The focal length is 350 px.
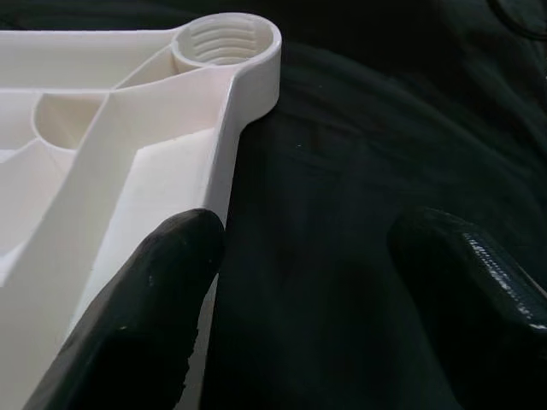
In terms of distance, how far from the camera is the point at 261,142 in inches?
6.82

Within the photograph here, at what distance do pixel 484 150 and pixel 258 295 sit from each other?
137mm

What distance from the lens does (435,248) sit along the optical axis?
77 mm

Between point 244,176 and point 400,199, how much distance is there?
0.07 meters

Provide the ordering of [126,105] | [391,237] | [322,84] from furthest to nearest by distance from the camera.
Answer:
[322,84] > [126,105] > [391,237]

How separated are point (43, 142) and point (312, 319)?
140mm

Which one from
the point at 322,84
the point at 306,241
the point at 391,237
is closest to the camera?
the point at 391,237

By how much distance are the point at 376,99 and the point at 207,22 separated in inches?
3.99

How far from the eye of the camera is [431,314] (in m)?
0.08

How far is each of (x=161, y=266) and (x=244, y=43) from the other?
14.7 centimetres

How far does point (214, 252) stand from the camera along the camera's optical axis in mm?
94

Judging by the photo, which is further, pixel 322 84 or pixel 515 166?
pixel 322 84

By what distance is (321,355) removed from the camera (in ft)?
0.34

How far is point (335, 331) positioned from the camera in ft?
0.35

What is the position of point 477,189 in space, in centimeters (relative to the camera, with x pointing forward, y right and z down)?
(16.0, 9.4, -0.8)

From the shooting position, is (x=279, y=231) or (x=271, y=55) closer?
(x=279, y=231)

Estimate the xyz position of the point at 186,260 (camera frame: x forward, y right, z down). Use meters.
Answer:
(0.076, -0.020, 0.012)

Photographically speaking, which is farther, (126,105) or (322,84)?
(322,84)

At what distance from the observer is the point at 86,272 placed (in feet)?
0.43

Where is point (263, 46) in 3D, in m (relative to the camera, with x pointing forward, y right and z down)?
(0.177, -0.007, -0.082)

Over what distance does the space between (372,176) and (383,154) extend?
18 millimetres

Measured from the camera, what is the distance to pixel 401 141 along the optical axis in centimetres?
17.8

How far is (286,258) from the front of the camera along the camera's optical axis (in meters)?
0.13
